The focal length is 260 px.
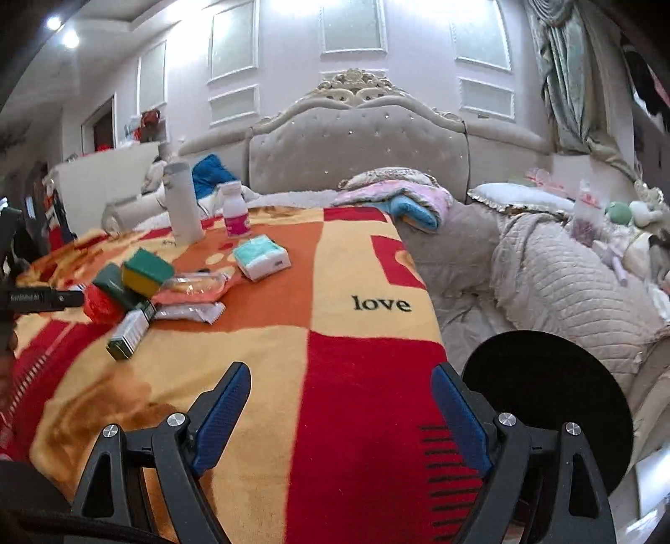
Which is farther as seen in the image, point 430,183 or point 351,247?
point 430,183

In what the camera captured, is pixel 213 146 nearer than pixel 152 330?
No

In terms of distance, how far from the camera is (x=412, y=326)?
0.215 metres

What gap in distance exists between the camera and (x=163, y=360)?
0.598ft

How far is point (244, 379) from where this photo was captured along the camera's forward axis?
109 millimetres

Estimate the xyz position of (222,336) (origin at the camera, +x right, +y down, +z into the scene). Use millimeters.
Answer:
(-98, 33, 205)

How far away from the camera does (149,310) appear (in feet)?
0.745

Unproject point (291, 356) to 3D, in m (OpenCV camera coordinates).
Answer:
(-0.032, 0.042, 0.180)

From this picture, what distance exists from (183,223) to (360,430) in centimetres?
48.8

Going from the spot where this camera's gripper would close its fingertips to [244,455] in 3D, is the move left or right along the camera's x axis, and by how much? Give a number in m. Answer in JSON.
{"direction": "left", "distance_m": 0.052}

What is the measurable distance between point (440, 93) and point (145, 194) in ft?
7.928

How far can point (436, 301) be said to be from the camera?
1116 millimetres

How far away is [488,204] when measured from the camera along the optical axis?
119.1cm

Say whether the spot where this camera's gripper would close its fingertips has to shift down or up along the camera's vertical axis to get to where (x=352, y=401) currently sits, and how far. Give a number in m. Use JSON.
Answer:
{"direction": "down", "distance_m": 0.027}

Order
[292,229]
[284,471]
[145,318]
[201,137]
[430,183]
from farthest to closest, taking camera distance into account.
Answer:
[201,137] > [430,183] > [292,229] > [145,318] > [284,471]

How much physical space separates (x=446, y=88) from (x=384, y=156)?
0.812 meters

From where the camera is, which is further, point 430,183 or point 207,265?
point 430,183

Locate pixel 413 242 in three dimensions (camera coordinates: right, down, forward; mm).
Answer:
(315, -227, 1017)

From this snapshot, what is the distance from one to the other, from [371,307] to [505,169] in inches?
70.58

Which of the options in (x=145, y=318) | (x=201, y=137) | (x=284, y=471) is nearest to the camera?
(x=284, y=471)

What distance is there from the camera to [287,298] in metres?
0.250

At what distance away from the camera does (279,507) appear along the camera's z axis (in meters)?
0.091

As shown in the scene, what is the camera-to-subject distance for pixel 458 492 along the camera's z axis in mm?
94

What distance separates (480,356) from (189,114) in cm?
256.7

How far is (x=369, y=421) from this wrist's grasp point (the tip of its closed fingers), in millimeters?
40

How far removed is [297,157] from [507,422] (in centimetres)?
171.2

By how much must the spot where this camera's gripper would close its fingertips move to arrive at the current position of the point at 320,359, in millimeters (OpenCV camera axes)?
(-13, 7, 49)
